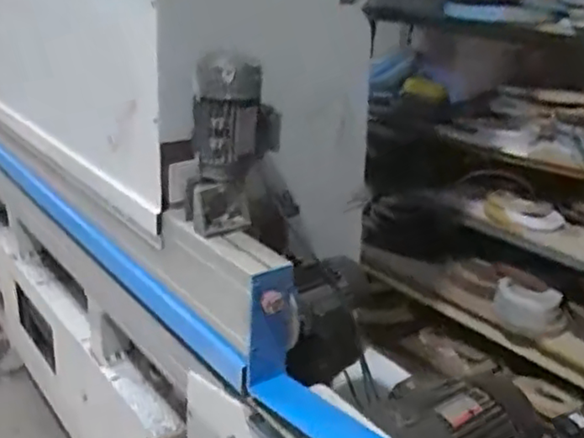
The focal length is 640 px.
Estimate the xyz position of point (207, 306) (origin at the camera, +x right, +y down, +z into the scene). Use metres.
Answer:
(-0.147, 0.151, 1.099)

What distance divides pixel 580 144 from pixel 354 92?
37.72 inches

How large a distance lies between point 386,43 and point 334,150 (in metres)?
1.290

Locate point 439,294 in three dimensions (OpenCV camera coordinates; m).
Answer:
(0.557, 0.289, 2.507)

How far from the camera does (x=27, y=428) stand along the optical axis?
2.123m

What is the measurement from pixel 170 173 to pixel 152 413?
0.628 meters

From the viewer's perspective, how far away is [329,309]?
1151 mm

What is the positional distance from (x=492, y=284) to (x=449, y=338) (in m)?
0.300

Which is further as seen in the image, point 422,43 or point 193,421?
point 422,43

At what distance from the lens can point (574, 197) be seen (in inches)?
84.83

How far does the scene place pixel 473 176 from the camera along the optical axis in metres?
2.389

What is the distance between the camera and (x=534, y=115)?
2.152 metres

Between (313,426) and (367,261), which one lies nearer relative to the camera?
(313,426)

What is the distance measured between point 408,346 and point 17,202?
5.280 ft

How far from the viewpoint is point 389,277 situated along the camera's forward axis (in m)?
2.643

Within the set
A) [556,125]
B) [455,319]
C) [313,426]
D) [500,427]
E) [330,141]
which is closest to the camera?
[313,426]

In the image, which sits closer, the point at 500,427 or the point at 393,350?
the point at 500,427

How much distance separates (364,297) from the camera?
2680 millimetres

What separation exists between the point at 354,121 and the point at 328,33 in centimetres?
20.2

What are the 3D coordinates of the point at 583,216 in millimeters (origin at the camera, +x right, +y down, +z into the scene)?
(929, -8, 2139)

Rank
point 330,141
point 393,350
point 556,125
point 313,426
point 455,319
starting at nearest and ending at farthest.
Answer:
point 313,426, point 330,141, point 556,125, point 455,319, point 393,350

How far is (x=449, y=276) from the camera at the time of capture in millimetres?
2488

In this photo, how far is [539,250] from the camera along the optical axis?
2241 mm
